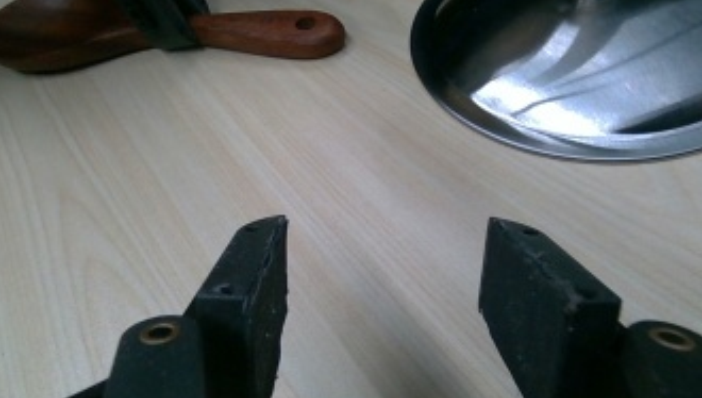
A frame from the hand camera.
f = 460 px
**Question:** What's the camera depth reading for the spot at <113, 139> in centimeters? Reply in plain English.
**Answer:** The z-distance from the camera to the spot at <113, 139> is 21.2 centimeters.

**Question:** What is the distance between the spot at <437, 1> and the spot at <232, 375>, measured point to point in centimeters? Reply in plain English.
**Answer:** Taking depth into account, the spot at <437, 1> and the spot at <232, 375> are 20.3 centimeters apart.

**Question:** Guess how far the spot at <69, 186> is from the lens. [centimeters] Reply in plain English.
**Answer:** The estimated depth of the spot at <69, 186> from the camera is 20.0 centimeters.

**Question:** Find the distance between the spot at <130, 296> and the camera. [centimeters] Reply in plain English.
**Answer:** The spot at <130, 296> appears at a camera distance of 16.2 centimeters.

**Question:** If you measured from the camera, would the spot at <437, 1> or the spot at <232, 375> be closer? Reply in plain English.
**Answer:** Depth-wise, of the spot at <437, 1> and the spot at <232, 375>, the nearer is the spot at <232, 375>.

**Question:** Depth estimate for the spot at <305, 369>, please. [centimeters] Reply in plain English.
**Answer:** Judging by eye, the spot at <305, 369> is 13.8 centimeters from the camera.

**Question:** Can you tell how far the spot at <443, 260> is from the camera in centimeters? Reply in plain English.
**Answer:** From the viewpoint of this photo, the spot at <443, 260> is 15.1 centimeters away.

